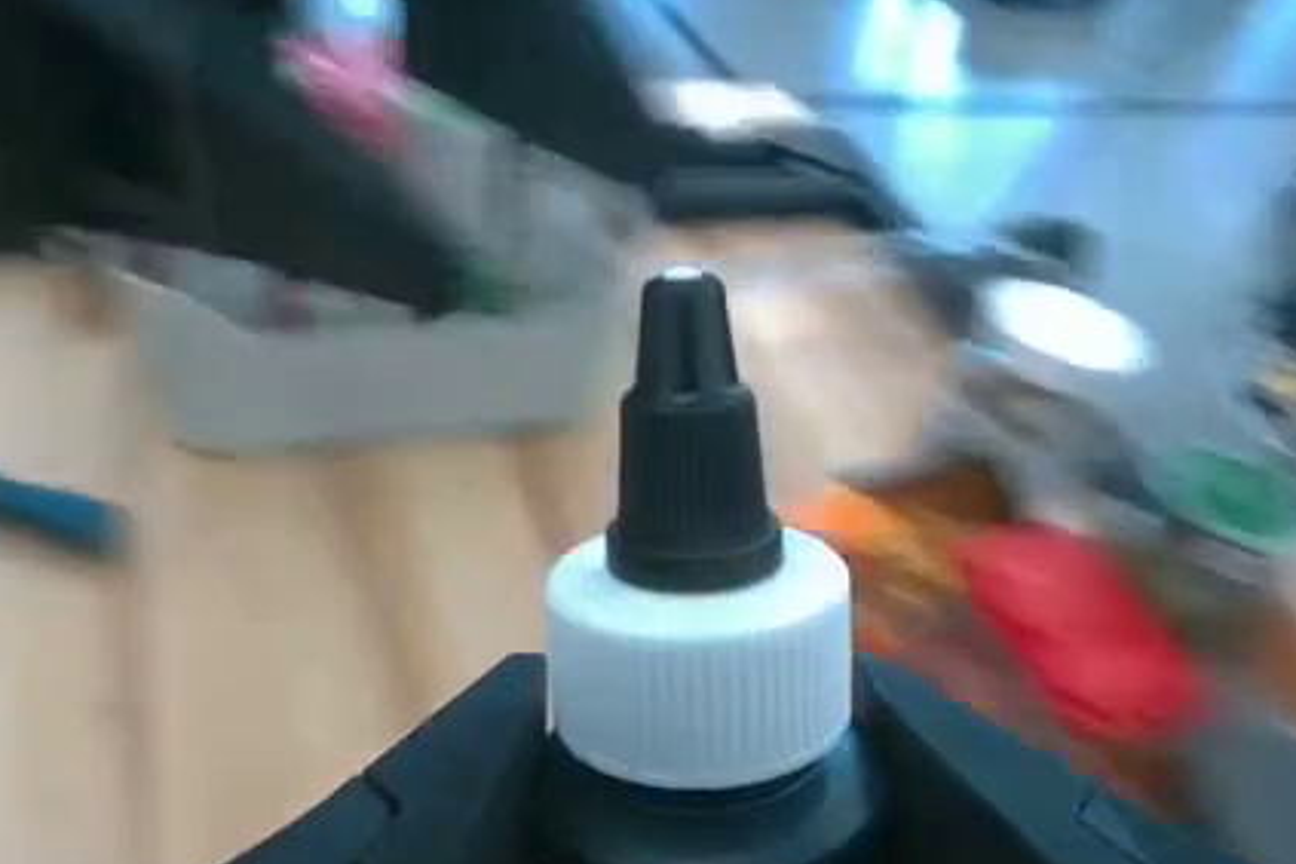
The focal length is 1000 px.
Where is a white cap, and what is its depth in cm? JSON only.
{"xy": [700, 681], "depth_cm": 7.9}
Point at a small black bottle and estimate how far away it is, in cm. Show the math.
Location: (706, 788)
Opposite edges: (549, 669), (850, 669)
Apparent span = 850 - 549 = 301 px
Actual span: about 2.6 cm
Distance from the camera = focal length * actual span / apparent span = 1000 * 2.6 / 301 = 8.6 cm
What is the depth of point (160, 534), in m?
0.353
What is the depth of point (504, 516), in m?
0.383
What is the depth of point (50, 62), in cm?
13.0
